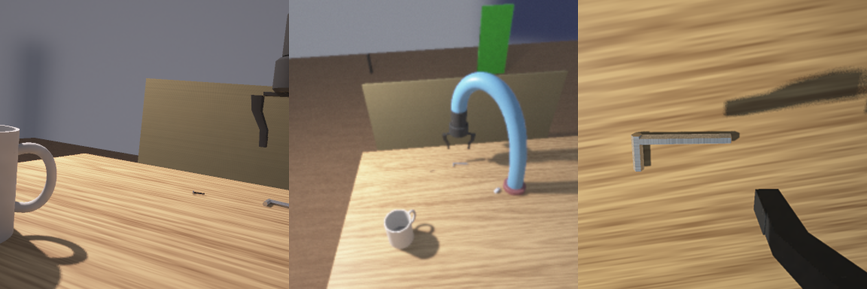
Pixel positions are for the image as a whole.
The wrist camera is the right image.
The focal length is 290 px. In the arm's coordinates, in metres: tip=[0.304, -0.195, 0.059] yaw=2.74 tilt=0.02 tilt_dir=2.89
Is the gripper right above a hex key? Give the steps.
Hex key: pixel (671, 140)
Going straight down, the gripper lands at: (668, 129)
Gap right in the picture ≈ 0.002 m
Gap up in the picture ≈ -0.006 m
Picture right, in the arm's axes = (cos(yaw), sin(yaw)) = (cos(2.74), sin(2.74)) = (-0.920, 0.391)
Picture up, in the arm's axes = (-sin(yaw), cos(yaw)) = (-0.391, -0.920)
Move = gap right * picture right + gap up * picture up = 0.002 * (-0.920, 0.391) + (-0.006) * (-0.391, -0.920) = (0.001, 0.006) m
Target = tip + move = (0.304, -0.195) + (0.001, 0.006) = (0.305, -0.189) m
Distance to move = sqrt(0.001^2 + 0.006^2) = 0.006 m
Lined up (within 0.02 m)? 0.006 < 0.02, so yes
